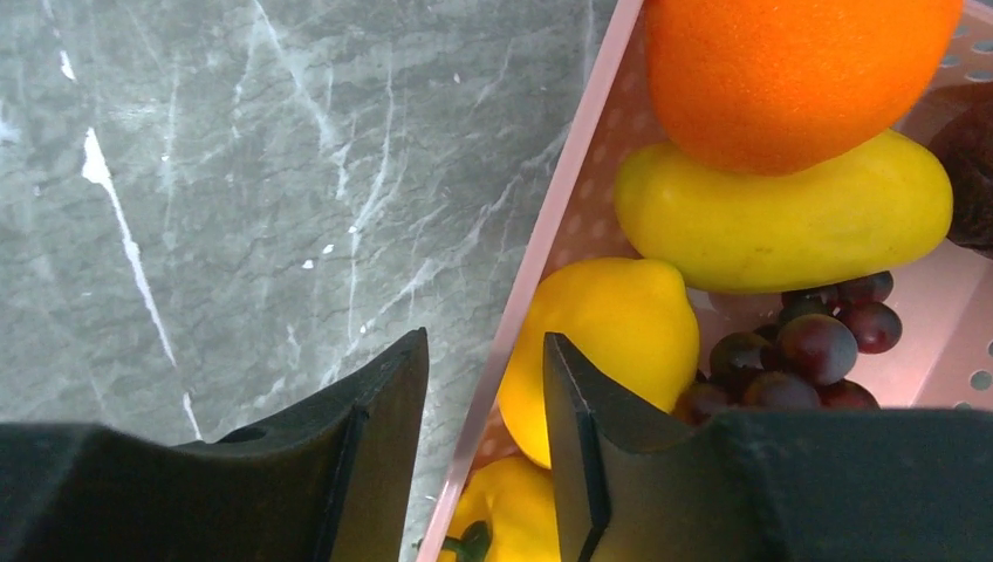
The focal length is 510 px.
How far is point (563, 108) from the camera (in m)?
0.205
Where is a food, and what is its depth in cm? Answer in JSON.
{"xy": [826, 225], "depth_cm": 16.0}
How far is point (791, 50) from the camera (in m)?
0.109
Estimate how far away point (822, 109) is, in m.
0.116
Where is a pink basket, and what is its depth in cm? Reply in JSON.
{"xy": [932, 374], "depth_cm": 22.1}
